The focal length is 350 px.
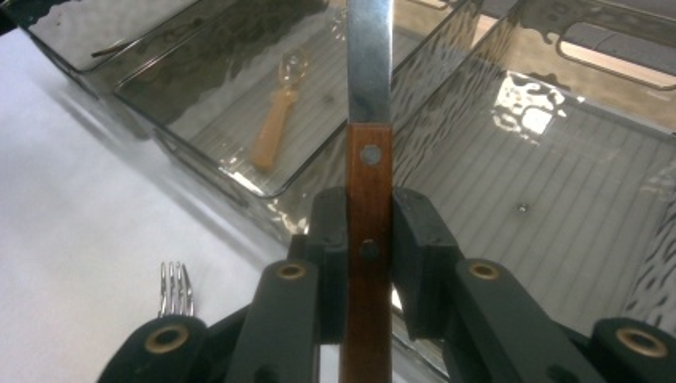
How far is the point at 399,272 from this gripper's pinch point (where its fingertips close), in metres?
0.03

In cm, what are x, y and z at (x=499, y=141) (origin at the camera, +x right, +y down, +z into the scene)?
(12.8, -4.0, 27.3)

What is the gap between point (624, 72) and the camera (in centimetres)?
25.7

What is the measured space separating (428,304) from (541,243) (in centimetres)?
19.4

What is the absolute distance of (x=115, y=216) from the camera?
0.880ft

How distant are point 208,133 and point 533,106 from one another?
27.9 cm

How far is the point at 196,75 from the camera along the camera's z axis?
27.7cm

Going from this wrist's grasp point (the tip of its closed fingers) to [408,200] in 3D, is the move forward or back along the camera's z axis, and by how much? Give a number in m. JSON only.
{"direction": "back", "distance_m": 0.027}

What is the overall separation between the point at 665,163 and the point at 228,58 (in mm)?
347

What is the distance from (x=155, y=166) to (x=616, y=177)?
35.8 centimetres

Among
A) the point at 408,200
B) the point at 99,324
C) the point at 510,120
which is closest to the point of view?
the point at 408,200

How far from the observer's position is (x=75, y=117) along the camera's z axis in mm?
333

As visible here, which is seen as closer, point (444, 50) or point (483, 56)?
point (483, 56)

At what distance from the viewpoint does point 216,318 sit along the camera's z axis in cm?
22.0

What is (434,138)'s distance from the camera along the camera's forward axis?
0.25 meters

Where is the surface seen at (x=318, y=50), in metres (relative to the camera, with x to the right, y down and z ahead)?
(-0.020, -0.143, 0.352)

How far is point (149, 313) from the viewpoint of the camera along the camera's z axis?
0.23m

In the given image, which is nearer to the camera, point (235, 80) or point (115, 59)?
point (115, 59)

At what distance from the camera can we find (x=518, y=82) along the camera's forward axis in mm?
305

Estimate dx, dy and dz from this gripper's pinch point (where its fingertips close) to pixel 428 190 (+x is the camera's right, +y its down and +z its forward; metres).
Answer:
(0.057, -0.007, 0.142)

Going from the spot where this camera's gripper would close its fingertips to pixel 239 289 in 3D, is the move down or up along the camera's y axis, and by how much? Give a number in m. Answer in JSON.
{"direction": "down", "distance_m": 0.058}

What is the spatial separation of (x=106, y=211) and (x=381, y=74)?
269 mm

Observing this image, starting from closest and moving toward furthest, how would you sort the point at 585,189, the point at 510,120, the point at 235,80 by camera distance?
the point at 585,189, the point at 510,120, the point at 235,80

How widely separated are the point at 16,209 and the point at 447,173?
344 mm

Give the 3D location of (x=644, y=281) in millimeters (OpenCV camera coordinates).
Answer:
(177, 52, 198)

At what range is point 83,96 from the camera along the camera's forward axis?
347 mm

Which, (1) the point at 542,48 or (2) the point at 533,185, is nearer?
(2) the point at 533,185
